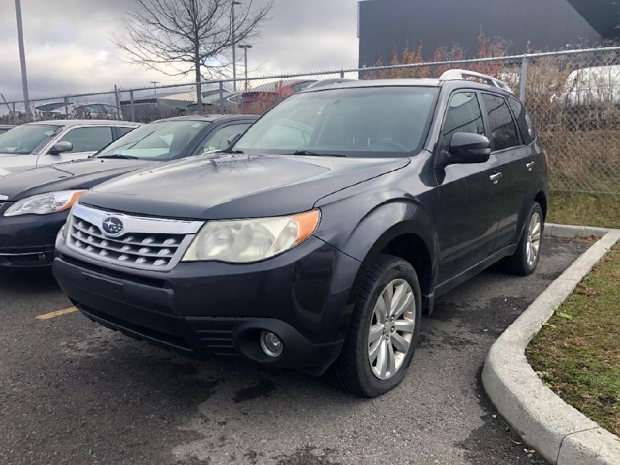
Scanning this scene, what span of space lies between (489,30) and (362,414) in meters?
27.2

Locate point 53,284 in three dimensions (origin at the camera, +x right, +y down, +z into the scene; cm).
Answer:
(-240, 48, 499)

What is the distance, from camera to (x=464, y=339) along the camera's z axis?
373 cm

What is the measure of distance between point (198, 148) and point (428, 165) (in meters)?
3.10

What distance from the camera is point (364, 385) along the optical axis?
2.77 meters

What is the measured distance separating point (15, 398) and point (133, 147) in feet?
12.1

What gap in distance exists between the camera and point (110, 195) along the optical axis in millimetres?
2869

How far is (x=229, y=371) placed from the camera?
3.26m

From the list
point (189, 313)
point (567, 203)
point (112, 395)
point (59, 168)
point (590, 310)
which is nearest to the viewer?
point (189, 313)

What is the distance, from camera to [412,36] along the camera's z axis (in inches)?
1119

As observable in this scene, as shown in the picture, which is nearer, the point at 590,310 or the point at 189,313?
the point at 189,313

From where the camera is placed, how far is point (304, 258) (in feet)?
7.80

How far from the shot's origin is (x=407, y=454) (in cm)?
242

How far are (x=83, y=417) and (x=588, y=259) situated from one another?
4.54 meters

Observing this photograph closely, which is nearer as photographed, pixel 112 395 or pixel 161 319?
pixel 161 319

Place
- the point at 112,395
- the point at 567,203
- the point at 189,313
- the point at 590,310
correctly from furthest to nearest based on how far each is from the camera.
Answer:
the point at 567,203
the point at 590,310
the point at 112,395
the point at 189,313

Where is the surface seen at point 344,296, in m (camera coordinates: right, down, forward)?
(0.16, 0.30, 2.50)

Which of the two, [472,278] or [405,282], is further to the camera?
[472,278]

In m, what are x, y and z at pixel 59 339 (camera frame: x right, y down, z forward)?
(-1.74, 0.75, 3.72)

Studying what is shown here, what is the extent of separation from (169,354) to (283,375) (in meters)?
0.80

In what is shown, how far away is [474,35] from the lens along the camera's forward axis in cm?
2656

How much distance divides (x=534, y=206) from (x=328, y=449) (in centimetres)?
348

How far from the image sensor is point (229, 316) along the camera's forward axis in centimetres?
240
